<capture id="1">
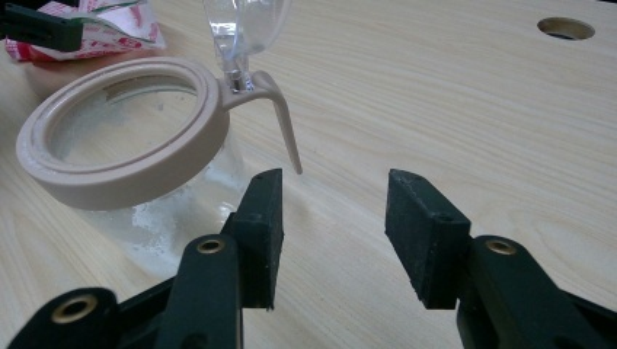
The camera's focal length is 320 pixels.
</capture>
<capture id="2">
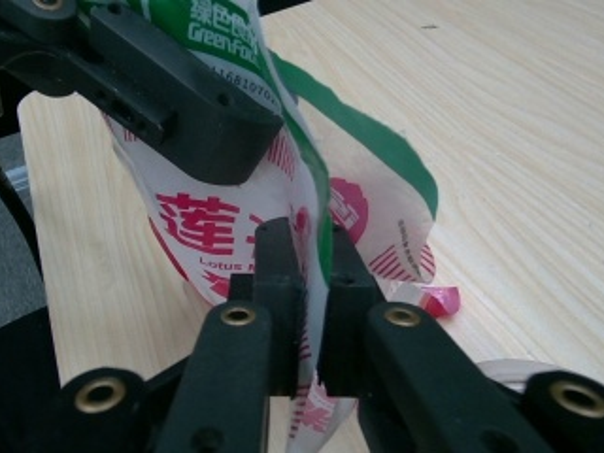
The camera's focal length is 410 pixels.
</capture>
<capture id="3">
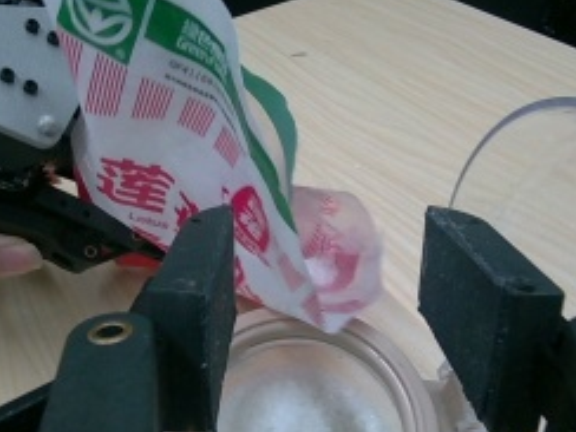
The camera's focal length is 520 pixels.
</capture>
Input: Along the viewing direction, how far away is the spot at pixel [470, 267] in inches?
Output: 3.2 in
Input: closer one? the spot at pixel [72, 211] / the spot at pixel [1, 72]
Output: the spot at pixel [1, 72]
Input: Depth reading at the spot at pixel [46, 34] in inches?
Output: 6.5 in
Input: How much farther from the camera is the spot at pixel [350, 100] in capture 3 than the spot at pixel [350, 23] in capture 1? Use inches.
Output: 2.8 in
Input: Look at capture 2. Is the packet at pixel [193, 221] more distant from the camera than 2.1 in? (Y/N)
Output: Y
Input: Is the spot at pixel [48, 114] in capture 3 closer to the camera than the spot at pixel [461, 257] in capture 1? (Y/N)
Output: N
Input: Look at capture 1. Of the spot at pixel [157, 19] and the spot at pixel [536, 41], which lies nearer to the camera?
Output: the spot at pixel [536, 41]
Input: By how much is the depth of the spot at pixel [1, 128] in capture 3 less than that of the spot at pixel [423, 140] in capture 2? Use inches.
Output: 5.9 in
